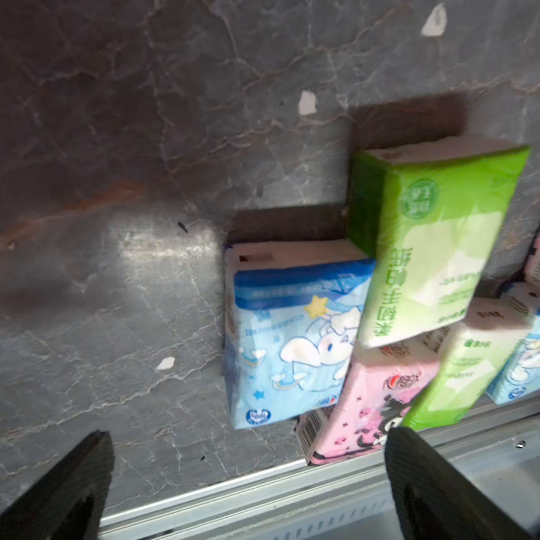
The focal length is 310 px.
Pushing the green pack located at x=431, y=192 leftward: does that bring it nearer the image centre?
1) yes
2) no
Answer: 1) yes
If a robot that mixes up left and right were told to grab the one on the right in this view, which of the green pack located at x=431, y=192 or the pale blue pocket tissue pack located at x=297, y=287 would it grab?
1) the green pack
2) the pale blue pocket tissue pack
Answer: 2) the pale blue pocket tissue pack
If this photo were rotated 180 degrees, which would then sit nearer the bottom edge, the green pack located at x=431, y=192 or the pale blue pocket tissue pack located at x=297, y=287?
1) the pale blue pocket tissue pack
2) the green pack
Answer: 2) the green pack
